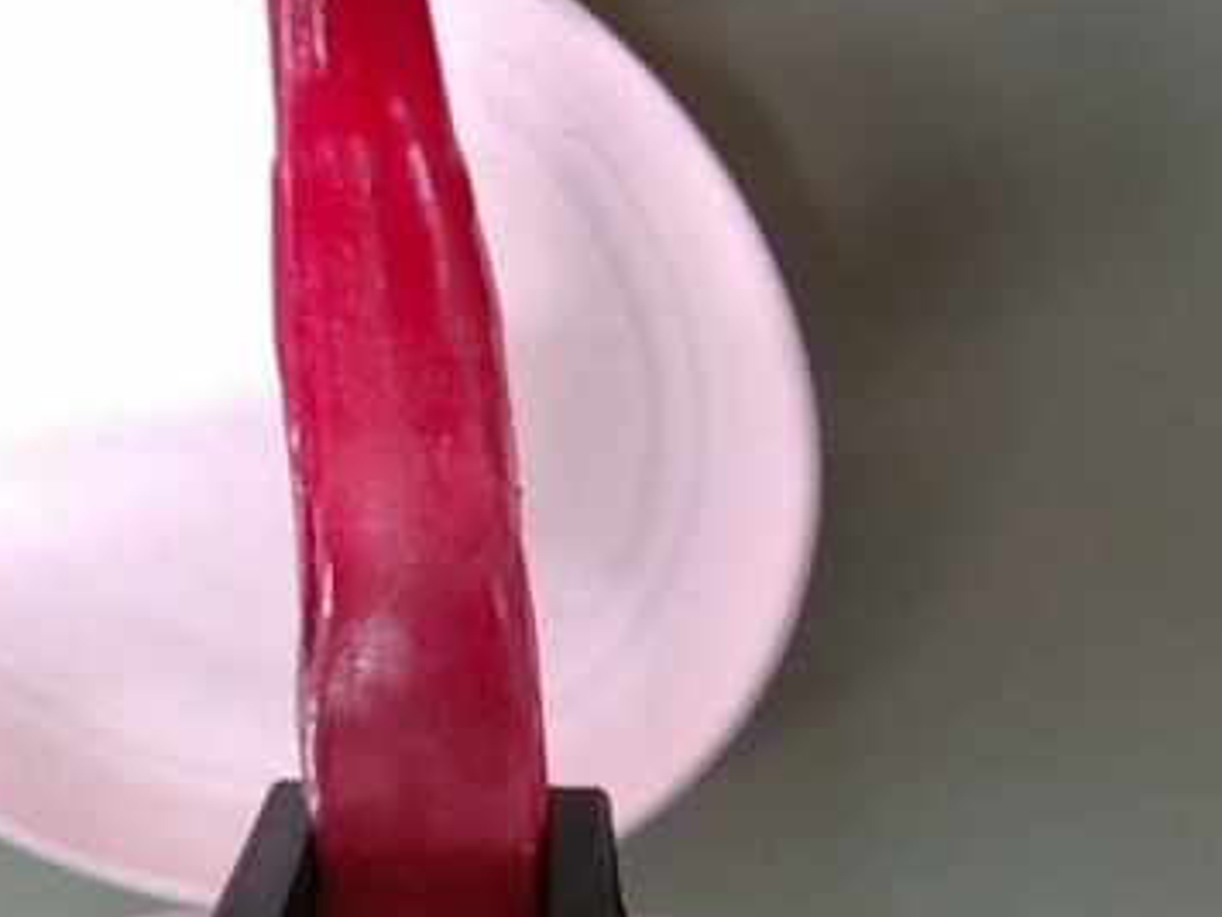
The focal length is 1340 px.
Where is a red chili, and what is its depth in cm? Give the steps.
Location: (420, 650)
Edge pixels: (285, 425), (508, 416)
Size in pixels = sqrt((508 - 285)^2 + (425 - 416)^2) = 223 px
Real size: about 2.2 cm
Depth = focal length * real size / size in pixels = 1340 * 2.2 / 223 = 13.2 cm
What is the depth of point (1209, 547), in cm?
22.8
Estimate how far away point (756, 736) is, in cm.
25.9
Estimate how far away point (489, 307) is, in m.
0.134
